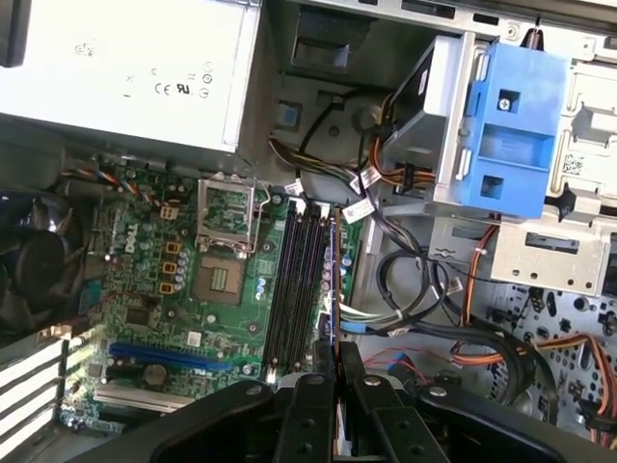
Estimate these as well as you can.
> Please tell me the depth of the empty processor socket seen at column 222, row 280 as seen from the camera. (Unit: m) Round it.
Approximately 0.34 m.
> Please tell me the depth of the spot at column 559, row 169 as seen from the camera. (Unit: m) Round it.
Approximately 0.20 m.
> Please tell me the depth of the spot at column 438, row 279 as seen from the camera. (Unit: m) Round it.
Approximately 0.33 m.
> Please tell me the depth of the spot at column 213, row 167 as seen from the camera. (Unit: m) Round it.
Approximately 0.29 m.
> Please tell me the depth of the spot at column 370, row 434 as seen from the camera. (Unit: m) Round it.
Approximately 0.09 m.
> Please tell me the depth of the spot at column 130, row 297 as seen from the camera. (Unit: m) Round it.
Approximately 0.35 m.
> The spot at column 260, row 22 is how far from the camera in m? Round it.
Approximately 0.20 m.
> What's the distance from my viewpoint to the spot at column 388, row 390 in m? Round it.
Approximately 0.11 m.
